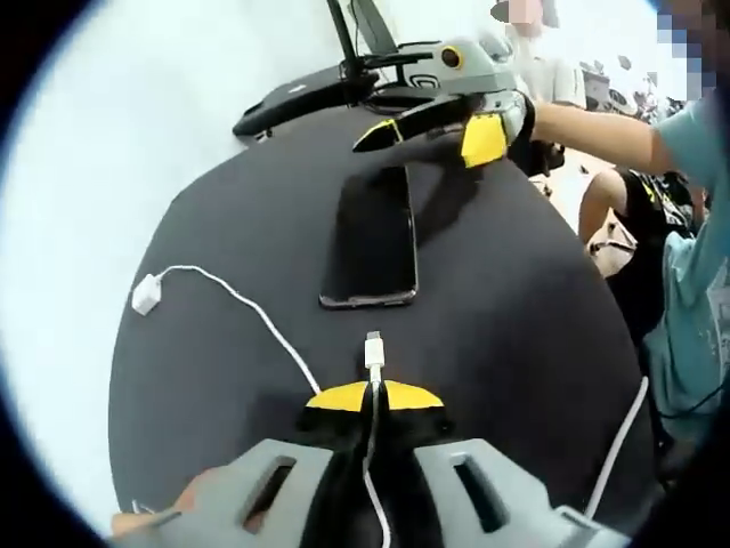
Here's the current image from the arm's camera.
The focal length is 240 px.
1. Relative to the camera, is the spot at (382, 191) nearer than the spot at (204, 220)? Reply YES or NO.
YES.
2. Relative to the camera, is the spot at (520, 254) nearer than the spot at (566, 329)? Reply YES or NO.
NO.
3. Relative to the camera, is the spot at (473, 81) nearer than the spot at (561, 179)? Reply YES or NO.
YES.
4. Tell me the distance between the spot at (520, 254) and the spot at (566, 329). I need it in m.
0.071
